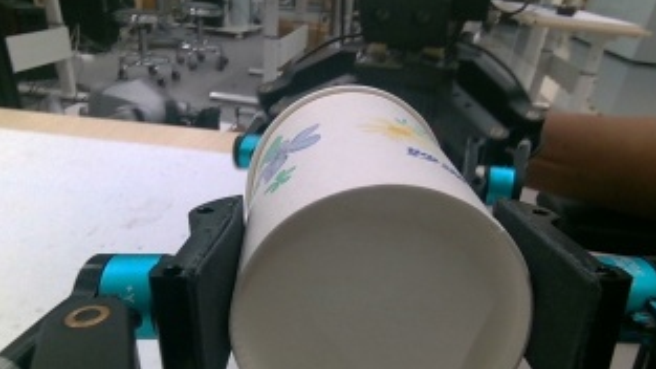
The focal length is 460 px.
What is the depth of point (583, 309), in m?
0.070
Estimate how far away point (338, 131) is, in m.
0.101
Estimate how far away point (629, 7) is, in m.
4.479
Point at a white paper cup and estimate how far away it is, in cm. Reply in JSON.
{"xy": [380, 307], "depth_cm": 8.1}
